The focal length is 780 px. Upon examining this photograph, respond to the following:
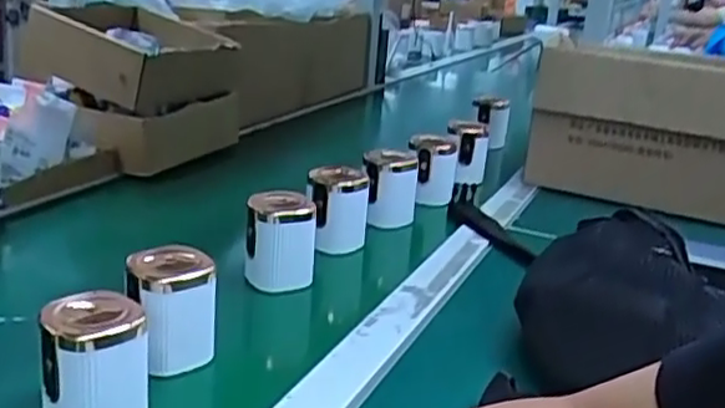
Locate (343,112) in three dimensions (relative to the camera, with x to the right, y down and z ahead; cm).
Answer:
(-3.7, -17.4, 148.0)

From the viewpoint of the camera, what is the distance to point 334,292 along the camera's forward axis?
76.4cm

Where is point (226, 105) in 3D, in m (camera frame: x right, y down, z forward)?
(-0.180, -0.130, 1.024)

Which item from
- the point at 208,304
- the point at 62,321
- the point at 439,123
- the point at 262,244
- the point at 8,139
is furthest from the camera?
the point at 439,123

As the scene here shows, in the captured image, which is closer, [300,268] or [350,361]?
[350,361]

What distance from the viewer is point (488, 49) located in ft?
9.02

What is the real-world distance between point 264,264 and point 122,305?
0.628 ft

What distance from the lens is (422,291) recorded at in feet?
2.19

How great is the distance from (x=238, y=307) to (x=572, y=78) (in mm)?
565

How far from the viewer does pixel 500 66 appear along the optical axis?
2764 mm

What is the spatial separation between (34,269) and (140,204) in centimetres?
14.4

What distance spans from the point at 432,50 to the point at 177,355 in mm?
1789

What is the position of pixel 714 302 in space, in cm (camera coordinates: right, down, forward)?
(22.5, 6.3, 49.7)

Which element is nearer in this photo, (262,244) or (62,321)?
(62,321)

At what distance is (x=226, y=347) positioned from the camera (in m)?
0.67

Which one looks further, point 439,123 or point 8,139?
point 439,123

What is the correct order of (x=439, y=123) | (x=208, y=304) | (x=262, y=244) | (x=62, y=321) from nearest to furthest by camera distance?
(x=62, y=321), (x=208, y=304), (x=262, y=244), (x=439, y=123)

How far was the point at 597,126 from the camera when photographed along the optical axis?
3.210 feet

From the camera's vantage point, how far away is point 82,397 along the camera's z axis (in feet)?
1.42

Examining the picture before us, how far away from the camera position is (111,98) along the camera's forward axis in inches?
35.24

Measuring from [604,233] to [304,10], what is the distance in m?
0.82

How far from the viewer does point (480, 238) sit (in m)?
0.81

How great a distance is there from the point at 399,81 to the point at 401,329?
1.26 meters
